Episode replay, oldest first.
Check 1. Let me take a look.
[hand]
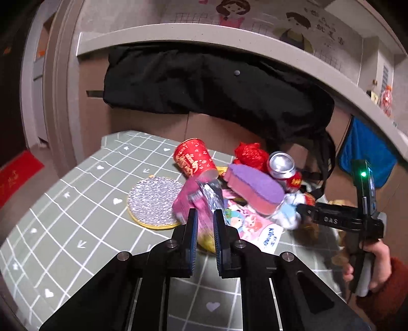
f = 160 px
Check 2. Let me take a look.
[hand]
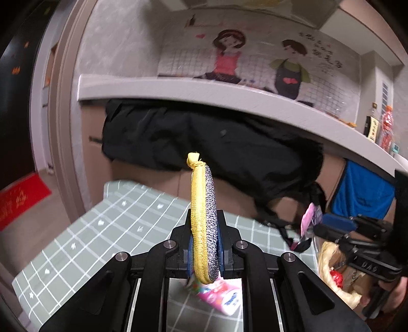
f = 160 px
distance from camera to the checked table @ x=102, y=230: 29.3cm
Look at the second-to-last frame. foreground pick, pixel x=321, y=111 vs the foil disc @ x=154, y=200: The foil disc @ x=154, y=200
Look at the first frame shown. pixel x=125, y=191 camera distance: 25.0cm
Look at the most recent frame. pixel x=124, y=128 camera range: 40.6cm
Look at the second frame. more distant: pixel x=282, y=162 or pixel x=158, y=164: Pixel x=158, y=164
